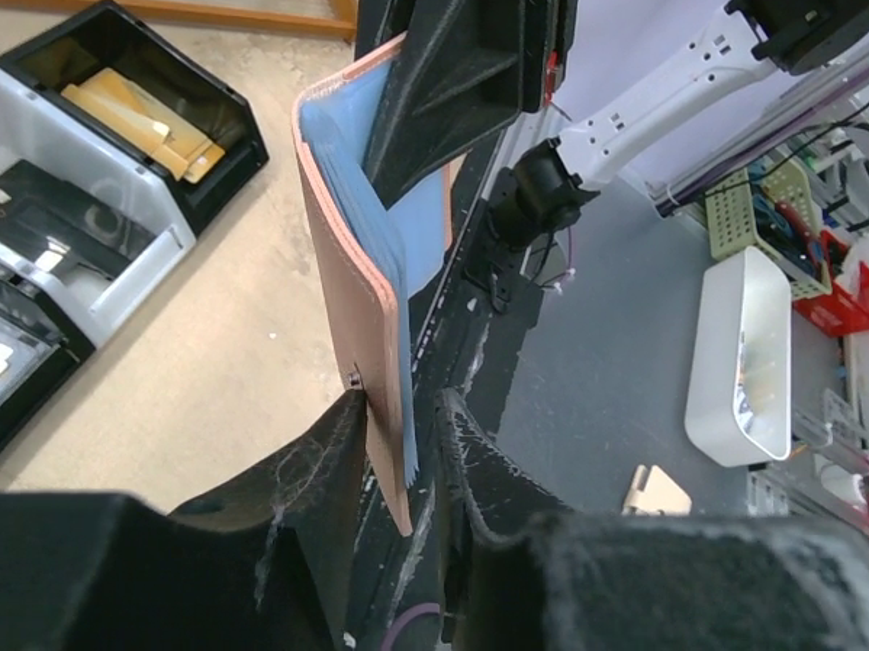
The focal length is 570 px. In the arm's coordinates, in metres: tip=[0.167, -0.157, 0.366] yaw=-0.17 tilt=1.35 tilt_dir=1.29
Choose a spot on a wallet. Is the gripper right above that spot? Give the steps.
Wallet: at (379, 253)
Going straight down, the gripper lands at: (204, 538)
Offset right in the image ≈ -0.020 m (measured in the arm's xy plane; from this camera angle, the point appears right of the landing spot)
Offset up in the image ≈ 0.023 m
Image right, in the arm's axes = (cos(yaw), sin(yaw)) = (cos(-0.17), sin(-0.17)) = (0.986, -0.169)
Image up, in the arm's axes = (-sin(yaw), cos(yaw)) = (0.169, 0.986)
Move = offset right × image right + offset up × image up = -0.020 × (0.986, -0.169) + 0.023 × (0.169, 0.986) = (-0.016, 0.026) m
Goal = tip + move = (0.167, -0.157) + (-0.016, 0.026) = (0.151, -0.131) m
Length of the move = √((-0.016)² + 0.026²) = 0.031 m
Lined up (within 0.02 m)? 0.031 ≥ 0.02, so no
